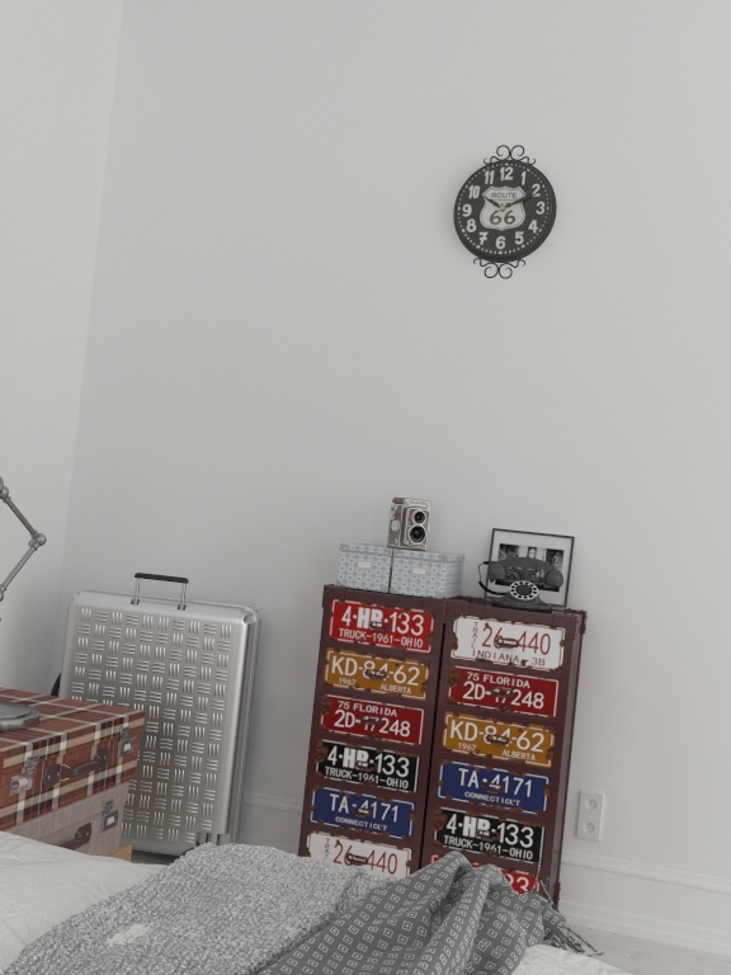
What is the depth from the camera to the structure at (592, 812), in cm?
338.4
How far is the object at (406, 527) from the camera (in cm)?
344.0
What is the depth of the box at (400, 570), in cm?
343.7
